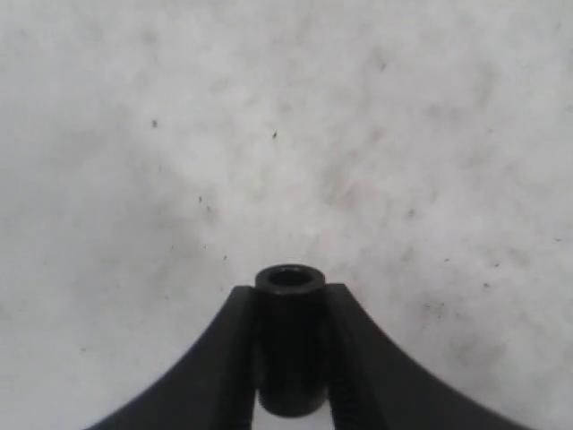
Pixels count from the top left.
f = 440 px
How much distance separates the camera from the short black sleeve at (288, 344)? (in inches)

4.1 inches

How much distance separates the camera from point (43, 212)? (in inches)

6.6 inches

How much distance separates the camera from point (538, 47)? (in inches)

6.8 inches

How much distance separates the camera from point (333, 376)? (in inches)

4.0 inches

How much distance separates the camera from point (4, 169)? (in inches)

6.7 inches

